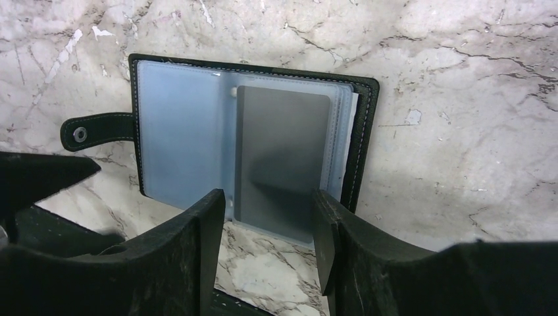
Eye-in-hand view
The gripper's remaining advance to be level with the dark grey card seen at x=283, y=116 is 34 mm.
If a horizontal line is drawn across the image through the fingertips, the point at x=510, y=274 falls below it.
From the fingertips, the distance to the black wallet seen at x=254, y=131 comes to 38 mm.
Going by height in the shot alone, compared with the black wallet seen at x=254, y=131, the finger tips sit lower.
